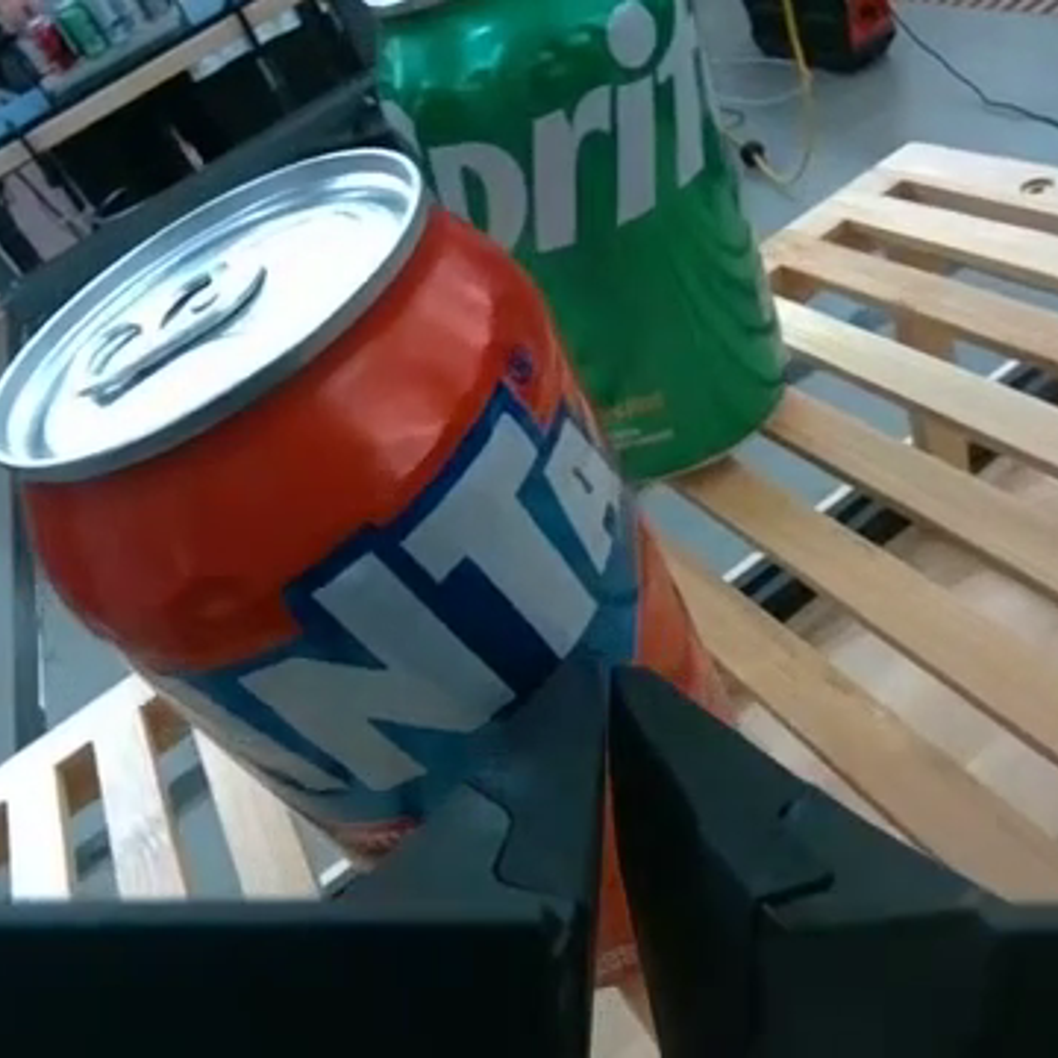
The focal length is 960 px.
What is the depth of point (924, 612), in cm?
18.5
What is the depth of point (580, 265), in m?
0.193
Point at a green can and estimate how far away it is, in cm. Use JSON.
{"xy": [545, 92], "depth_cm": 17.1}
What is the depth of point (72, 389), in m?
0.103
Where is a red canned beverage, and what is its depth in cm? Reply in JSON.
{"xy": [336, 524], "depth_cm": 9.4}
